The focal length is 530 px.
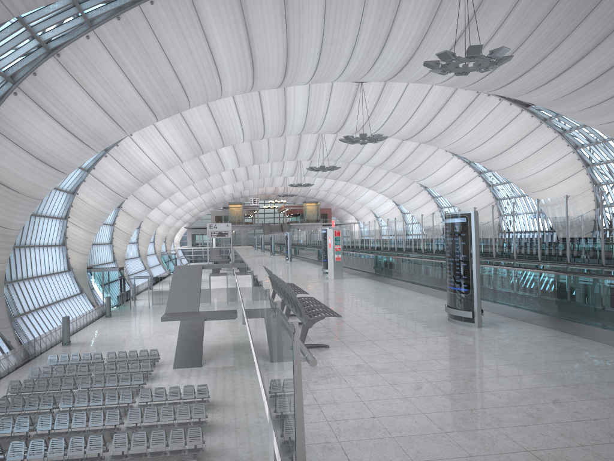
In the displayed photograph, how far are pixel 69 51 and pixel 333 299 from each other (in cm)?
1907

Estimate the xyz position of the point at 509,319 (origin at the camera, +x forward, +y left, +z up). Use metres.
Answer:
(9.31, -3.55, -1.55)

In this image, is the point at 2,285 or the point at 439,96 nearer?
the point at 2,285

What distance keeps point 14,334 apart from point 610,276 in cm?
3209

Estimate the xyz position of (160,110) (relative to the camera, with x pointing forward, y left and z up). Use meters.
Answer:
(30.88, 8.51, 6.98)

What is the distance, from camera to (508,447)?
12.4 feet

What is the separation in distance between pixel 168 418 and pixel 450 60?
18.8m

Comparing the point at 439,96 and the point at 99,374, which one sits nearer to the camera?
the point at 99,374

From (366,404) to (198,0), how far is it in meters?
24.0

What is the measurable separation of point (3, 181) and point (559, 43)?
31212 mm

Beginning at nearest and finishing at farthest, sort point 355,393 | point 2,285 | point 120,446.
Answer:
1. point 355,393
2. point 120,446
3. point 2,285

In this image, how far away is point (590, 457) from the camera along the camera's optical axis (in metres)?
3.57

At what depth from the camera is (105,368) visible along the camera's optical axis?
25254 mm

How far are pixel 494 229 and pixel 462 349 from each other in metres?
6.88

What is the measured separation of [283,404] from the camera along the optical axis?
3435 millimetres

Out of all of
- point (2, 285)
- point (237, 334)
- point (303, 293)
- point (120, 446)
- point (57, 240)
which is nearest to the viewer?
point (303, 293)

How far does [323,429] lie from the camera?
4221 millimetres

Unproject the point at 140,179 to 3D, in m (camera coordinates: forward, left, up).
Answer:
(47.81, 14.96, 4.61)

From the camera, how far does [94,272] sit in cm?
5151

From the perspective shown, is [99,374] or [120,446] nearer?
[120,446]

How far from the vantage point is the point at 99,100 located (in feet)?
89.6

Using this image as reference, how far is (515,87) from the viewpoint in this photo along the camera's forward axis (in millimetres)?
35629

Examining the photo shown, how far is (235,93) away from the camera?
34.2 m
